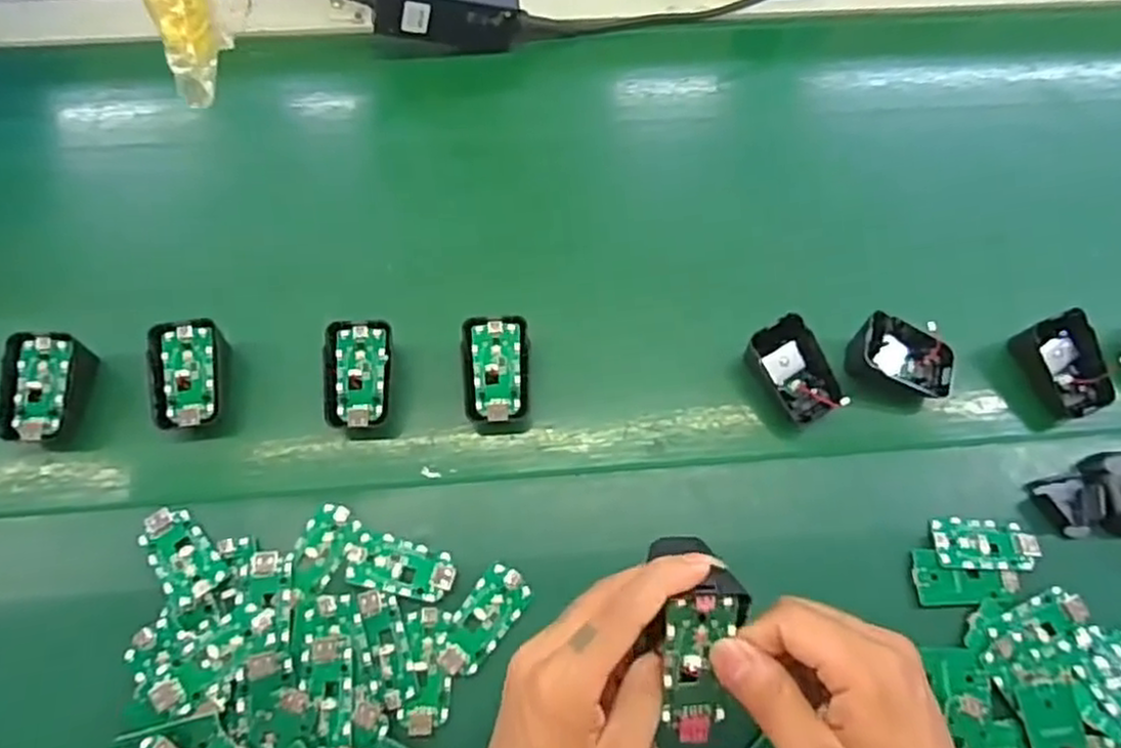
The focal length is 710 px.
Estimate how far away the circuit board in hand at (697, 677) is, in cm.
31.1
